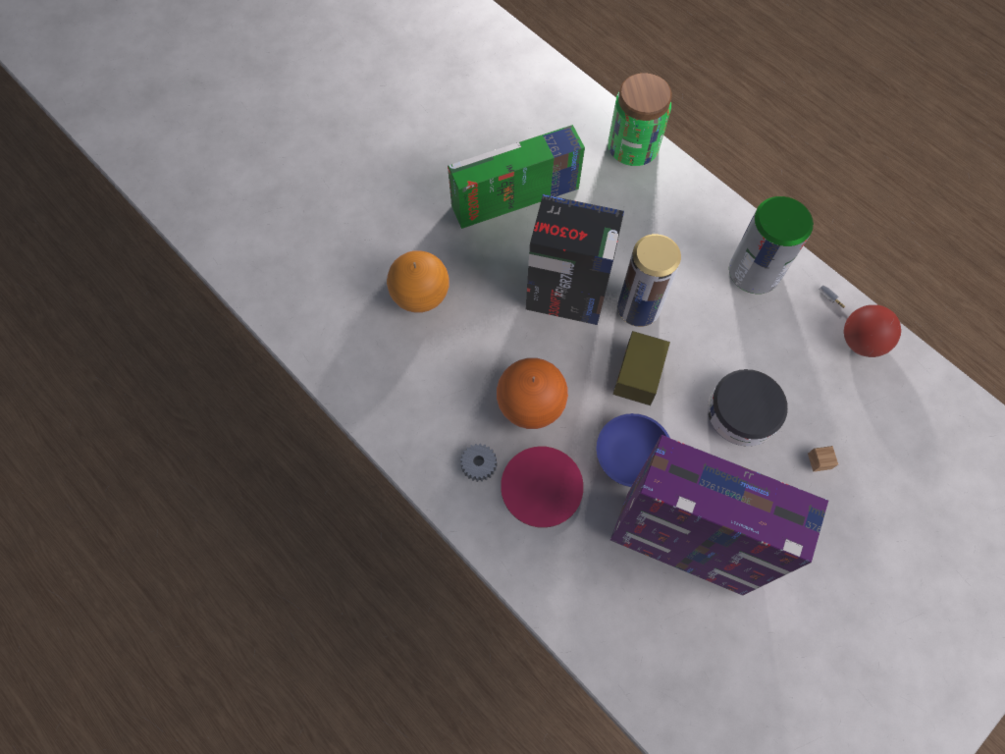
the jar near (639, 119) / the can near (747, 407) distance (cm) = 37.7
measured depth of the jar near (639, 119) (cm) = 101.4
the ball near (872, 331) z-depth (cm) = 94.8
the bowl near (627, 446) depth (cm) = 95.1
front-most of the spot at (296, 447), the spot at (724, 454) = spot at (724, 454)
